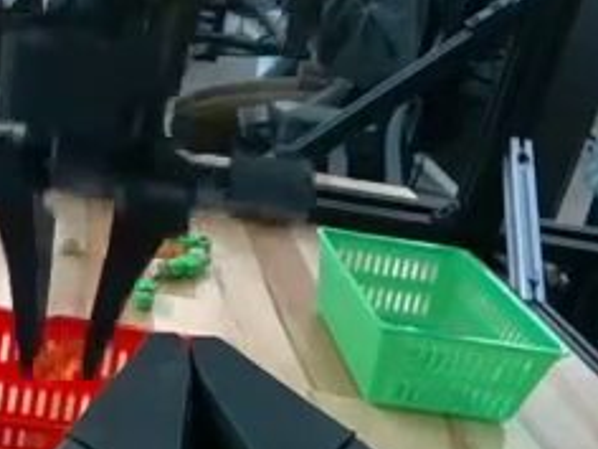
Depth-wise, point (454, 292) exceeds point (307, 191) by 293 millimeters.
The direct distance between point (64, 298) and point (247, 440) works out to 469 millimeters.
Between point (64, 298) and point (247, 440), the more distant from the lens is point (64, 298).
Measured from the camera, the farther of point (234, 386) and point (394, 287) is point (394, 287).
The actual distance between point (234, 386) and point (454, 292) is close to 548 millimeters.
